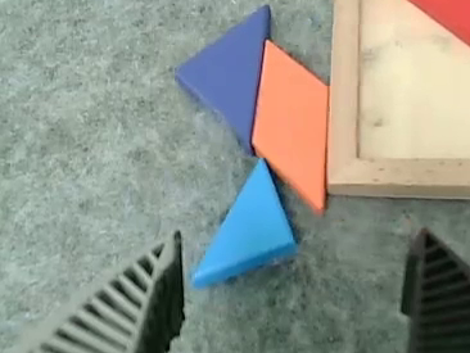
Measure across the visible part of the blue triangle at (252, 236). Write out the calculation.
Real size ≈ 2.3 cm
Edges: (224, 220), (288, 257)
Size in the image = sqrt((288 - 224)^2 + (257 - 220)^2) = 74 px
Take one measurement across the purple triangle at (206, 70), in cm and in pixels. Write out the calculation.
Real size ≈ 3.2 cm
Edges: (178, 66), (259, 79)
Size in the image = sqrt((259 - 178)^2 + (79 - 66)^2) = 82 px
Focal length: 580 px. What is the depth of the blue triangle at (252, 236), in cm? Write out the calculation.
Distance = focal length * real size / size in the image = 580 * 2.3 / 74 = 18.0 cm
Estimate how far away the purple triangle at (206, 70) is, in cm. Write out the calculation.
Distance = focal length * real size / size in the image = 580 * 3.2 / 82 = 22.6 cm
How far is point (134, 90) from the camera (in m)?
0.228
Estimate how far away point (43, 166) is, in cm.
21.7
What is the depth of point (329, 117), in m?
0.200
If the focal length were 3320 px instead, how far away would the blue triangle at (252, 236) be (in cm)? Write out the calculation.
Distance = focal length * real size / size in the image = 3320 * 2.3 / 74 = 103.2 cm
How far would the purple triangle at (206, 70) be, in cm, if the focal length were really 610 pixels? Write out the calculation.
Distance = focal length * real size / size in the image = 610 * 3.2 / 82 = 23.8 cm
